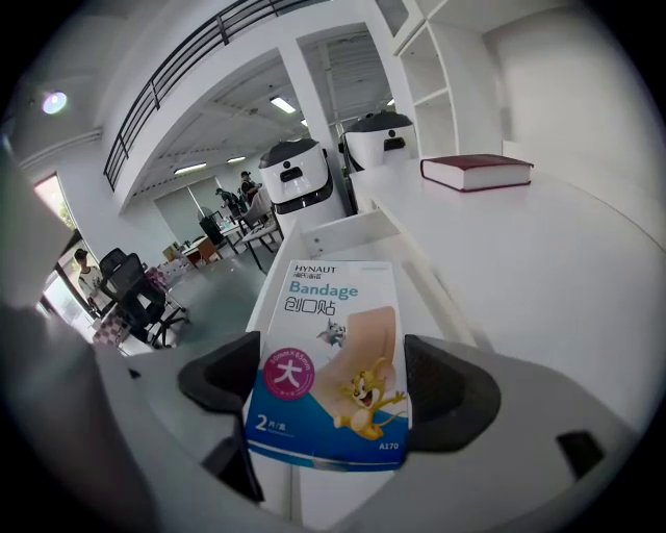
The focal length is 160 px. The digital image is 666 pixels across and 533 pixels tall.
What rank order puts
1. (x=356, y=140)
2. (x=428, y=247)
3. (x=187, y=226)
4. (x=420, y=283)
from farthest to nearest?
(x=187, y=226)
(x=356, y=140)
(x=420, y=283)
(x=428, y=247)

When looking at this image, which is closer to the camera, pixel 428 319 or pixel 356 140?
pixel 428 319

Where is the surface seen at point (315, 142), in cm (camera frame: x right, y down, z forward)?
(-13.2, -91.0, 103.8)

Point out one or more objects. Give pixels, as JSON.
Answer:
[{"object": "bandage packet", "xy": [330, 345]}, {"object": "red book", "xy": [478, 171]}]

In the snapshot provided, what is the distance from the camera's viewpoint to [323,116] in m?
1.30

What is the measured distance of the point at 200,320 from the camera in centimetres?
138.8

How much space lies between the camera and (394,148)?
3.095 ft

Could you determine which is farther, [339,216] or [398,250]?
[339,216]

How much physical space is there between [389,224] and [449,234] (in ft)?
0.81

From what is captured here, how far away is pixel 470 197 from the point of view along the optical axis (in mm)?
202

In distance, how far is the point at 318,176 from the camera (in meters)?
1.10

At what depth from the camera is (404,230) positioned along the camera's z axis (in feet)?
0.61

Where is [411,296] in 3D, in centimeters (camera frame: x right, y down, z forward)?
(13.0, 5.9, 24.1)

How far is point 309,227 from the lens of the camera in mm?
1276

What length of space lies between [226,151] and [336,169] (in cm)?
488.8

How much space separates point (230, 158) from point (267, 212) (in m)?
4.56

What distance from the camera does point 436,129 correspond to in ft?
1.66

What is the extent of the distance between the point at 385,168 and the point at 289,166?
731 mm
